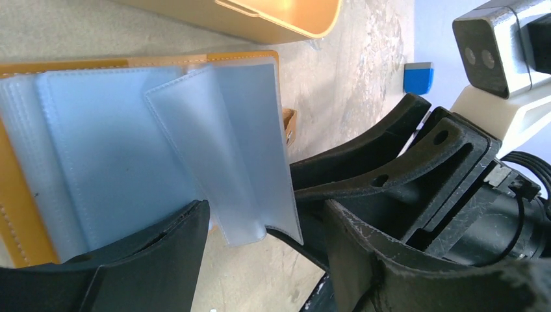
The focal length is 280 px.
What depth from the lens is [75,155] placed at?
0.115 meters

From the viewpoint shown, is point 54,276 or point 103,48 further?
point 103,48

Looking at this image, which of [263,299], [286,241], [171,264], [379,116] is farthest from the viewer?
[379,116]

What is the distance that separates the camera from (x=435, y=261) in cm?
7.0

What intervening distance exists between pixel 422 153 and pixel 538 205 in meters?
0.086

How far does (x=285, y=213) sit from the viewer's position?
14.9cm

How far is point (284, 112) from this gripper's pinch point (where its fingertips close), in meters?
0.093

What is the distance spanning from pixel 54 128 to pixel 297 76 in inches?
6.67

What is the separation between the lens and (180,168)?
14.1 centimetres

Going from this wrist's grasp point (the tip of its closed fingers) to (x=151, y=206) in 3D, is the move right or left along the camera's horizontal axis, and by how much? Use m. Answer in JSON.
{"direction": "left", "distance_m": 0.055}

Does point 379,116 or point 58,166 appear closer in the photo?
point 58,166

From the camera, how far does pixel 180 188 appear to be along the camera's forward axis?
143 mm

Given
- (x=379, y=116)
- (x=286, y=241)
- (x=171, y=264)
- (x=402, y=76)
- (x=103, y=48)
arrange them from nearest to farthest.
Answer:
(x=171, y=264), (x=103, y=48), (x=286, y=241), (x=379, y=116), (x=402, y=76)

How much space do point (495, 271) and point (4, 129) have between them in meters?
0.145

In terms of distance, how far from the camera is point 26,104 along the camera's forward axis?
102 millimetres

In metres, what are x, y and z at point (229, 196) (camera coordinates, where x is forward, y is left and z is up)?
(0.146, 0.027, -0.020)

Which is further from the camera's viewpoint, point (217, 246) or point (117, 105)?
point (217, 246)

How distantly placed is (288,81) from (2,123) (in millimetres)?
170

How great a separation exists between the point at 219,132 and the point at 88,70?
5.8cm

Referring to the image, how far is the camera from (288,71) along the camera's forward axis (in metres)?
0.221

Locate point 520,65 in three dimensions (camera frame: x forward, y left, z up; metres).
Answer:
(0.124, -0.108, 0.042)

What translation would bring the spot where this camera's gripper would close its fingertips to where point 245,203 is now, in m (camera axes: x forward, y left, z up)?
(0.000, 0.011, 0.001)

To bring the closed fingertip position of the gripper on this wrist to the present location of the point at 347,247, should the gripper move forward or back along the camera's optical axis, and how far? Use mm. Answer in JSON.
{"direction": "back", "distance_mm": 51}

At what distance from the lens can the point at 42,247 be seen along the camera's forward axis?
0.366ft

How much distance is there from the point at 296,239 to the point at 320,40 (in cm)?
18.3

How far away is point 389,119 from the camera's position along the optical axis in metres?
0.178

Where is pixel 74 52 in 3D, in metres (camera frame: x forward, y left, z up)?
(0.110, 0.082, 0.042)
